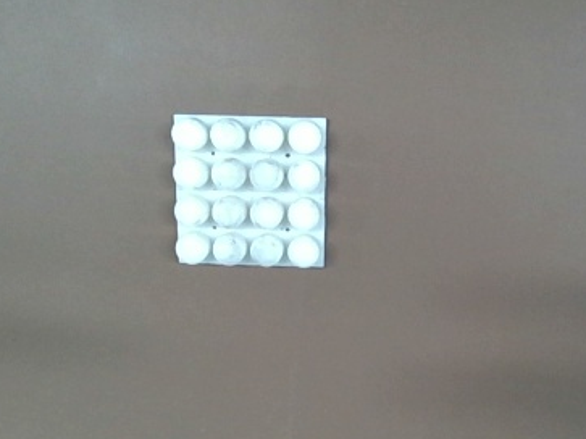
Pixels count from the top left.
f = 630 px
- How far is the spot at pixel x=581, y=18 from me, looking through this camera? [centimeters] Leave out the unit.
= 49.9
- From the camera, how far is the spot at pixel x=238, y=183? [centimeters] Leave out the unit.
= 53.4
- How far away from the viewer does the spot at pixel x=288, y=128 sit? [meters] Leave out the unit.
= 0.532
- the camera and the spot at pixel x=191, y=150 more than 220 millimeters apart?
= Yes.
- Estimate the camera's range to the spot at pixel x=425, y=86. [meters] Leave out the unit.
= 0.521
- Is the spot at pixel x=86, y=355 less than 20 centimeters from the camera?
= No.
